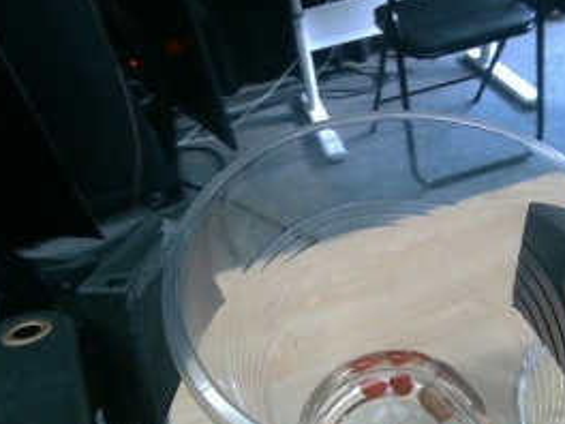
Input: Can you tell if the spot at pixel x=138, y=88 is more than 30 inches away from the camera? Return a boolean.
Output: True
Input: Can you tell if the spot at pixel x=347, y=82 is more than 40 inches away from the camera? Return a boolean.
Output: True
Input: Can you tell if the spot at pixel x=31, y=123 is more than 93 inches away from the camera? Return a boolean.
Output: False
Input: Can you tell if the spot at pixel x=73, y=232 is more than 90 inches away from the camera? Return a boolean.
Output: False
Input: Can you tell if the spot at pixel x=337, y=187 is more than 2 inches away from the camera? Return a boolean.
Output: True
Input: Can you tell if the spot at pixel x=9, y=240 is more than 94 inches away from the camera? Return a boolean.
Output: False
